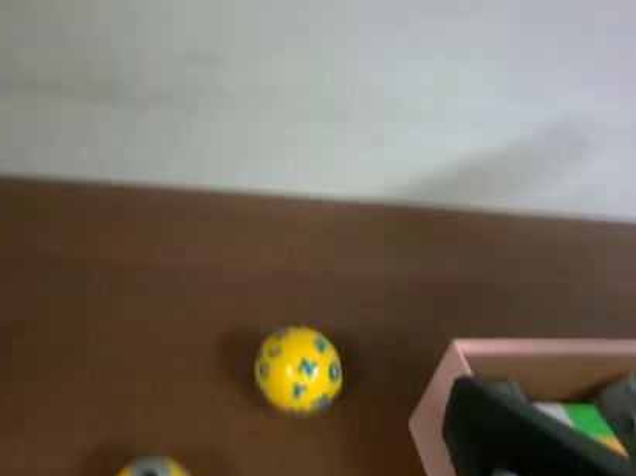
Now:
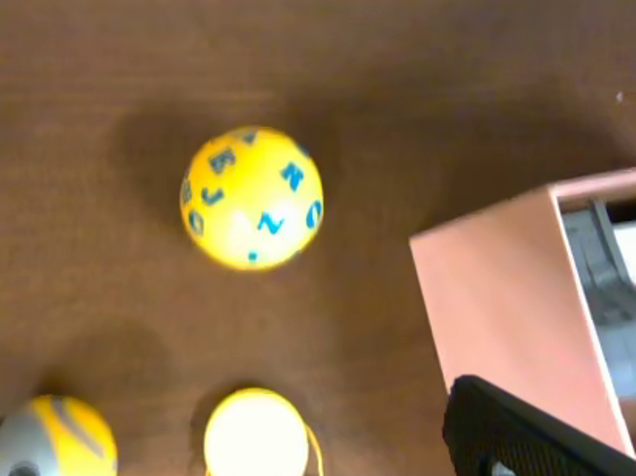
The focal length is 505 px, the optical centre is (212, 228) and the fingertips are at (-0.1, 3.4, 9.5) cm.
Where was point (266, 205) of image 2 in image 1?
[305, 357]
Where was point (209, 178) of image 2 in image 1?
[273, 342]
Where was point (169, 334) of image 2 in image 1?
[240, 460]
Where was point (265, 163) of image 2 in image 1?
[305, 335]
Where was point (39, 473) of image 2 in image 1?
out of view
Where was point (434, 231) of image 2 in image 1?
[419, 406]
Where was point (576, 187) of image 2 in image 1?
[474, 346]
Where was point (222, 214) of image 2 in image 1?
[279, 364]
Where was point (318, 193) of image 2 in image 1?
[335, 360]
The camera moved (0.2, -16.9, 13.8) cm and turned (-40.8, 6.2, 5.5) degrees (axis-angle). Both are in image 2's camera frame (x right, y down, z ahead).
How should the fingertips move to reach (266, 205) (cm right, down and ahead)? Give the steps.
Match in image 1: (305, 357)
Lens distortion: small
With the camera's turn undone = (305, 357) rotated by (40.8, -6.2, -5.5) degrees = (247, -30)
Parallax in y = -30 - 205 = -235 px
Pixels from centre = -30 - 228 = -258 px
Depth = (focal length * move down - pixels from centre * move ahead) / parallax = (505 * (-16.9) - (-258) * 13.8) / (-235) = (-8534.5 - (-3560.4)) / (-235) = -4974.1 / (-235) = 21.2 cm
Right of the camera = (x - centre x) * depth / focal length = (266 - 212) * 21.2 / 505 = 2.3 cm
Down from the camera = (y - centre y) * depth / focal length = (205 - 228) * 21.2 / 505 = -1.0 cm
Offset = (right, down, depth) - fingertips = (2.3, -1.0, 21.2) - (-0.1, 3.4, 9.5) = (2.4, -4.4, 11.7) cm
If I closed now, would that point be between the fingertips? no
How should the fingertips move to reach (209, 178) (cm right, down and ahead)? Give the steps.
Match in image 1: (273, 342)
Lens distortion: small
With the camera's turn undone = (273, 342) rotated by (40.8, -6.2, -5.5) degrees = (212, -45)
Parallax in y = -45 - 178 = -223 px
Pixels from centre = -45 - 228 = -273 px
Depth = (focal length * move down - pixels from centre * move ahead) / parallax = (505 * (-16.9) - (-273) * 13.8) / (-223) = (-8534.5 - (-3767.4)) / (-223) = -4767.1 / (-223) = 21.4 cm
Right of the camera = (x - centre x) * depth / focal length = (209 - 212) * 21.4 / 505 = -0.1 cm
Down from the camera = (y - centre y) * depth / focal length = (178 - 228) * 21.4 / 505 = -2.1 cm
Offset = (right, down, depth) - fingertips = (-0.1, -2.1, 21.4) - (-0.1, 3.4, 9.5) = (0.0, -5.5, 11.9) cm
If I closed now, would that point be between the fingertips? no
